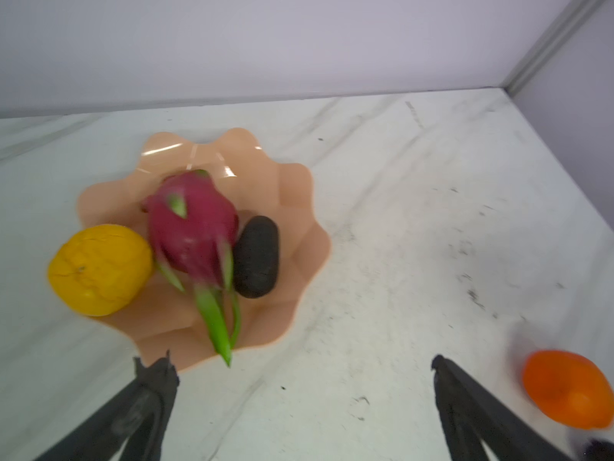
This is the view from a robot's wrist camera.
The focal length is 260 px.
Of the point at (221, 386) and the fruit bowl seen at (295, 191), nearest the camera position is the point at (221, 386).
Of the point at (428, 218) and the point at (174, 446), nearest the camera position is the point at (174, 446).
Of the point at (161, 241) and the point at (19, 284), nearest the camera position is the point at (161, 241).
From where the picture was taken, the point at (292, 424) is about 0.265 meters away.
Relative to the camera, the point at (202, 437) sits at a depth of 0.248 meters.
